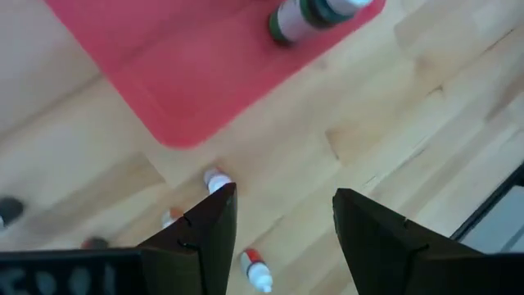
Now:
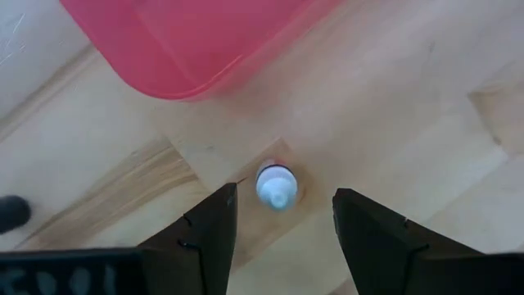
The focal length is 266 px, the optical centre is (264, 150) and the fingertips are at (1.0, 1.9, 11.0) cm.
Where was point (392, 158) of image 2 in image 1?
[282, 166]
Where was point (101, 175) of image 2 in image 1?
[89, 179]
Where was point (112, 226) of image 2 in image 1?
[95, 217]
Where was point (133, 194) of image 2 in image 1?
[114, 193]
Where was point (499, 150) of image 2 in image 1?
[338, 162]
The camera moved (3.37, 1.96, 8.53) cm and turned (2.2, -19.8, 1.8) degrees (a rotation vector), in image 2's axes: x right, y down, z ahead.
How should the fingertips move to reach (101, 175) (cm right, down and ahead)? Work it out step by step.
Same point in image 1: (89, 179)
Lens distortion: small
With the camera's turn undone = (89, 179) rotated by (-2.2, 19.8, -1.8) degrees = (200, 188)
Parallax in x = 200 - 101 = 99 px
Pixels from centre = 200 - 264 = -64 px
Depth = (focal length * move right - pixels from centre * move ahead) / parallax = (266 * 3.37 - (-64) * 8.53) / 99 = (896.42 - (-545.92)) / 99 = 1442.34 / 99 = 14.6 cm
Right of the camera = (x - centre x) * depth / focal length = (101 - 264) * 14.6 / 266 = -8.9 cm
Down from the camera = (y - centre y) * depth / focal length = (175 - 150) * 14.6 / 266 = 1.4 cm
From the fingertips = (right, down, depth) - fingertips = (-8.9, 1.4, 14.6) - (1.0, 1.9, 11.0) = (-9.9, -0.5, 3.6) cm
Would closing now pinch that exact spot? no
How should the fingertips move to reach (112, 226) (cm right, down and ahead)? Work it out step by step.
Same point in image 1: (95, 217)
Lens distortion: small
With the camera's turn undone = (95, 217) rotated by (-2.2, 19.8, -1.8) degrees = (205, 222)
Parallax in x = 205 - 112 = 93 px
Pixels from centre = 205 - 264 = -59 px
Depth = (focal length * move right - pixels from centre * move ahead) / parallax = (266 * 3.37 - (-59) * 8.53) / 93 = (896.42 - (-503.27)) / 93 = 1399.69 / 93 = 15.1 cm
Right of the camera = (x - centre x) * depth / focal length = (112 - 264) * 15.1 / 266 = -8.6 cm
Down from the camera = (y - centre y) * depth / focal length = (226 - 150) * 15.1 / 266 = 4.3 cm
From the fingertips = (right, down, depth) - fingertips = (-8.6, 4.3, 15.1) - (1.0, 1.9, 11.0) = (-9.6, 2.4, 4.1) cm
Would closing now pinch that exact spot? no
